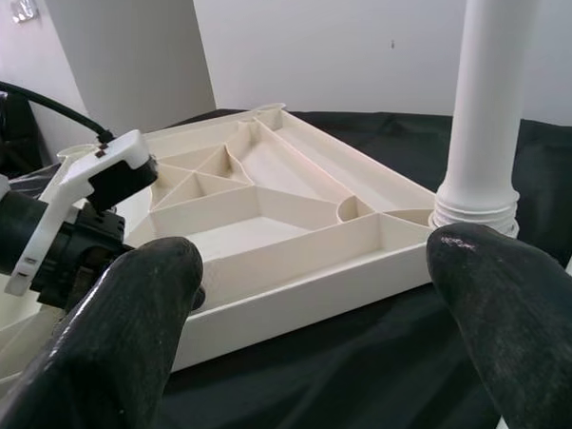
distance camera to the tabletop located at x=290, y=225 - 34 centimeters
the spot at x=352, y=428 camera depth - 18 centimeters
distance camera to the spot at x=66, y=220 - 22 centimeters
closest between the spot at x=531, y=327 and the spot at x=47, y=11 - the spot at x=531, y=327
farther from lens, the spot at x=118, y=303 or the spot at x=295, y=199 - the spot at x=295, y=199
depth at the spot at x=230, y=351 - 23 centimeters
the spot at x=66, y=220 to the tabletop located at x=290, y=225 dist - 18 centimeters
